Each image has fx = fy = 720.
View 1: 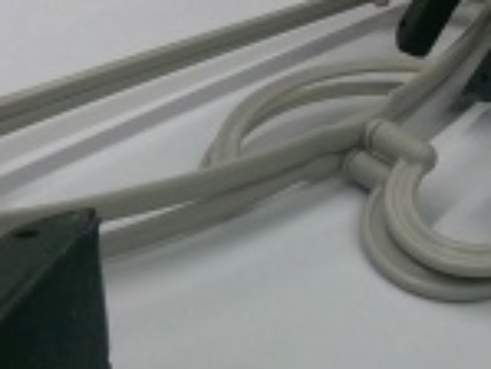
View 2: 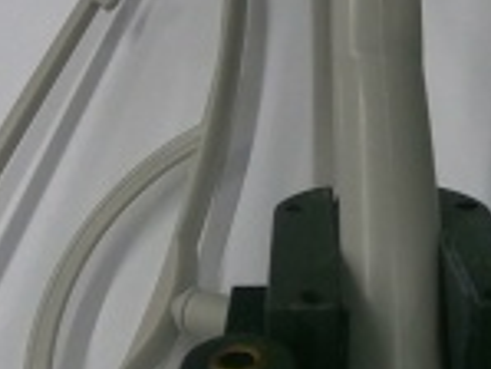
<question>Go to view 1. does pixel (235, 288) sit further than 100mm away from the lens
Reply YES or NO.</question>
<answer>YES</answer>
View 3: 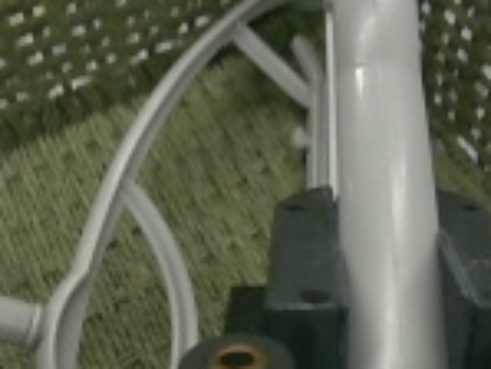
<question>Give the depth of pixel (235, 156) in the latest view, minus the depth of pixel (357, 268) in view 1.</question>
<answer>86mm</answer>
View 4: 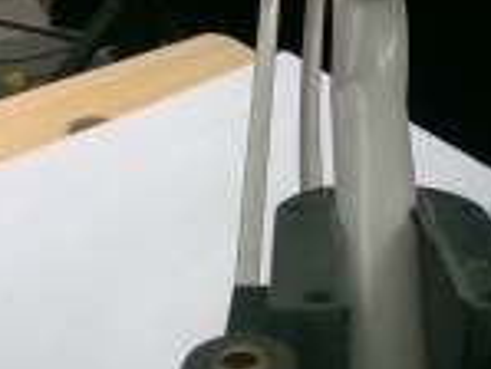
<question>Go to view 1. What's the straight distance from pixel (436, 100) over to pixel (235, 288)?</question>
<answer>148mm</answer>
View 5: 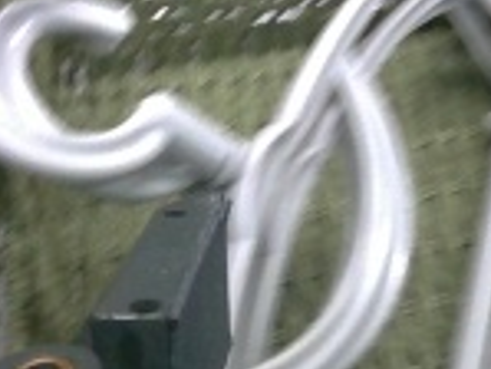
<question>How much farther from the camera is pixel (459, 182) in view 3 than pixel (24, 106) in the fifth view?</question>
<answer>130mm</answer>
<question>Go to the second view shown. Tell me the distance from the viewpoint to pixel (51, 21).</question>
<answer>336mm</answer>
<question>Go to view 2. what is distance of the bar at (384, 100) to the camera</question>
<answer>98mm</answer>
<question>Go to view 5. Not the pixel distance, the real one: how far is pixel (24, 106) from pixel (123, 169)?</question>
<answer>28mm</answer>
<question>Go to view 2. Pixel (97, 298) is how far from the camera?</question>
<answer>237mm</answer>
